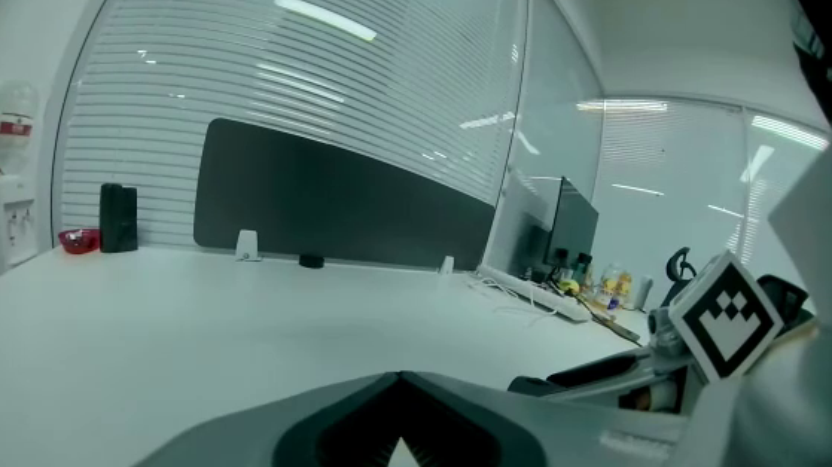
20 cm of clearance, enough for the dark divider panel at pixel column 344, row 210? Answer yes or no.
No
Work out whether the dark divider panel at pixel column 344, row 210 or the monitor at pixel column 566, row 223 is the more distant one.
The monitor
How long would a straight line from the monitor at pixel column 566, row 223 to the dark divider panel at pixel column 344, row 210 be (cm)?
Roughly 89.3 cm
